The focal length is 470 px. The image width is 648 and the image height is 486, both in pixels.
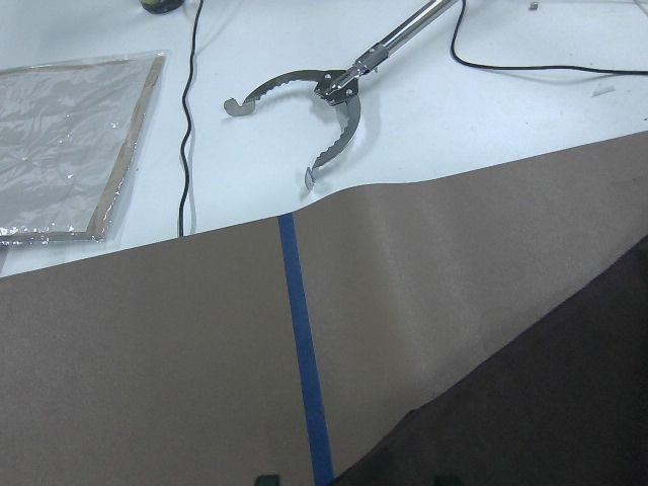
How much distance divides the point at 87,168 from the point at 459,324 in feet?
1.42

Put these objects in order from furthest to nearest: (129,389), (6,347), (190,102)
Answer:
(190,102) → (6,347) → (129,389)

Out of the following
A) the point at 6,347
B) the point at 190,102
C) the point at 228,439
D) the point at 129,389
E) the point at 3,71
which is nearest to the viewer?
the point at 228,439

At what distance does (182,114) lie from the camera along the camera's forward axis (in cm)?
53.9

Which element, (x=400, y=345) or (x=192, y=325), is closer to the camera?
(x=400, y=345)

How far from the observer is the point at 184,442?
249mm

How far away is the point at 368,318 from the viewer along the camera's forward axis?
26.7 cm

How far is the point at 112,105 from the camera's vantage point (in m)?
0.56

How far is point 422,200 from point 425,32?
13.09 inches

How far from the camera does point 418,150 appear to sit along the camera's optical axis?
18.08 inches

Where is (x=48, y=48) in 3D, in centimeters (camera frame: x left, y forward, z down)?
(38.7, 65.6, -27.7)

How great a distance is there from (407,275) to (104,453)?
0.635ft

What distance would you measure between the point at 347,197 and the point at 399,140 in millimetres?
185

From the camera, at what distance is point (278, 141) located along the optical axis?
1.623 ft

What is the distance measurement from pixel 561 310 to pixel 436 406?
8.5 centimetres

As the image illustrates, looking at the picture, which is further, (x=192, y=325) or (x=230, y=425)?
(x=192, y=325)

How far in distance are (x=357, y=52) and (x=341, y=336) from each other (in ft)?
1.30

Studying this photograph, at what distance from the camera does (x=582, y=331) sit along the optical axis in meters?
0.24

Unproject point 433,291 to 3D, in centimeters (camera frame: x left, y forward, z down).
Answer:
(-6.3, 27.0, 2.6)

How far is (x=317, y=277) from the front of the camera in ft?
0.94

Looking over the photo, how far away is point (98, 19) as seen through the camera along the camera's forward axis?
26.47 inches

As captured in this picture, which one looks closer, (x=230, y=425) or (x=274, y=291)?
(x=230, y=425)

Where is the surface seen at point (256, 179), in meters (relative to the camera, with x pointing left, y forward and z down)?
(0.068, 0.471, -0.066)
